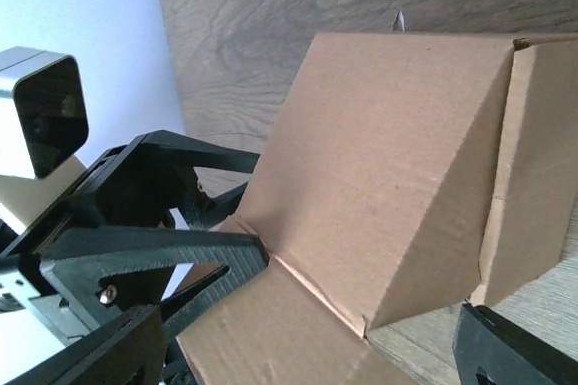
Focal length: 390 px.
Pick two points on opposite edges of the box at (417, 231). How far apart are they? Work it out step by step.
Actual size ≈ 13.6 cm
Opposite edges: (256, 168), (533, 277)
Size in the image = sqrt((533 - 256)^2 + (277 - 168)^2) = 298 px
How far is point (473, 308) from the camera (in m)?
0.091
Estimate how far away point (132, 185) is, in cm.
20.3
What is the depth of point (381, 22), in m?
0.237
